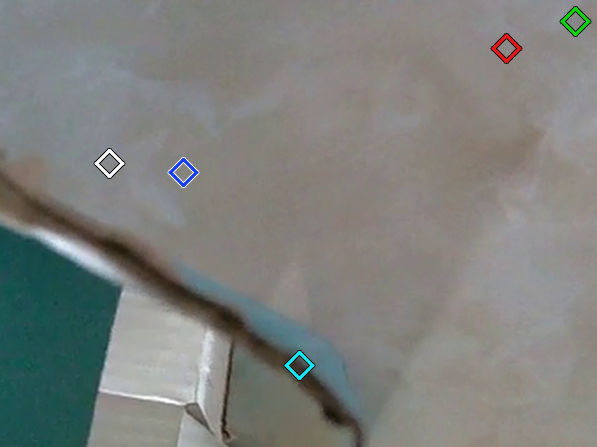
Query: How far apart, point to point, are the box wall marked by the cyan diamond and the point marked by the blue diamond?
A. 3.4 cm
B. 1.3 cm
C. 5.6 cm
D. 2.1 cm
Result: C.
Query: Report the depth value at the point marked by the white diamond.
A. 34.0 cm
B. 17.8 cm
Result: B.
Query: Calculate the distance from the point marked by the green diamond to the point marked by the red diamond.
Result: 1.6 cm
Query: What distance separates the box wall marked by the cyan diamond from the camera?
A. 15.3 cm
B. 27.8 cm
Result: A.
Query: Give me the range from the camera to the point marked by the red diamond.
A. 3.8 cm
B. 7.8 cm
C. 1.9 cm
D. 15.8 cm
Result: D.
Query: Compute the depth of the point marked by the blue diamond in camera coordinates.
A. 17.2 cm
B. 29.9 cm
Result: A.
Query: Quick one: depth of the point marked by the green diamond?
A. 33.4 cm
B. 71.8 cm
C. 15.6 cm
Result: C.
